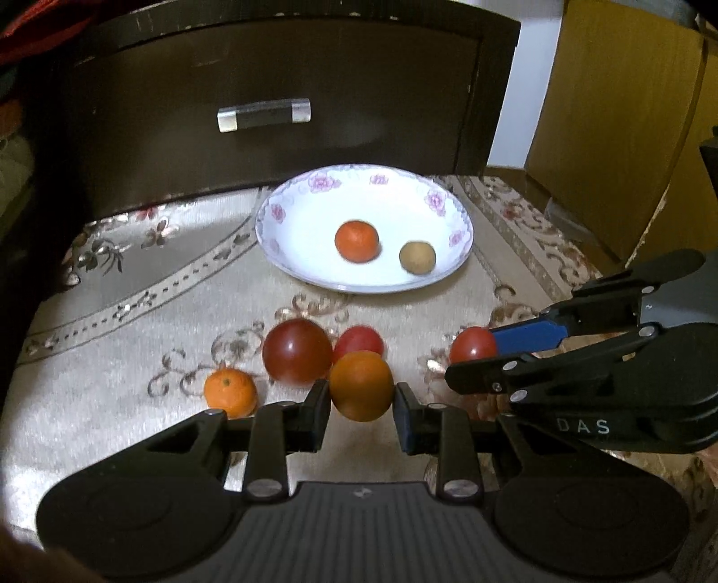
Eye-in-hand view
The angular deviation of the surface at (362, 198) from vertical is 71 deg.
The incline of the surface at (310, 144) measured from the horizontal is 89 deg.
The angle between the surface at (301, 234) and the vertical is 78 deg.
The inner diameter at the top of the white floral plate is 0.174 metres.
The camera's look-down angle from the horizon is 47 deg.
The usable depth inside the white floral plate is 0.028 metres.
